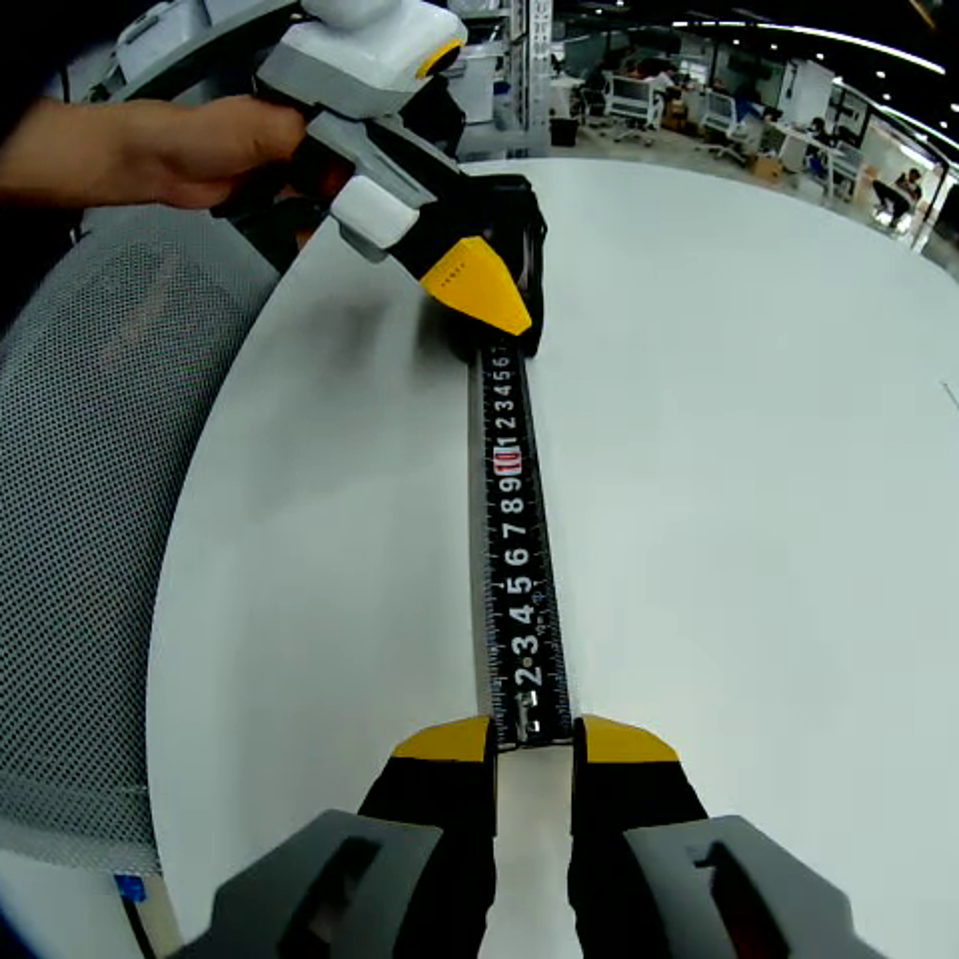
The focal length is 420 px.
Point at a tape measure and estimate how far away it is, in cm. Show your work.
Position in the image: (520, 600)
Edge pixels: (477, 550), (548, 542)
Span in pixels = sqrt((548 - 477)^2 + (550 - 542)^2) = 71 px
Physical span: about 2.3 cm
Distance from the camera = focal length * physical span / span in pixels = 420 * 2.3 / 71 = 13.6 cm
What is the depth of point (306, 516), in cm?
16.7
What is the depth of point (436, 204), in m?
0.144
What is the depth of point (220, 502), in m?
0.170
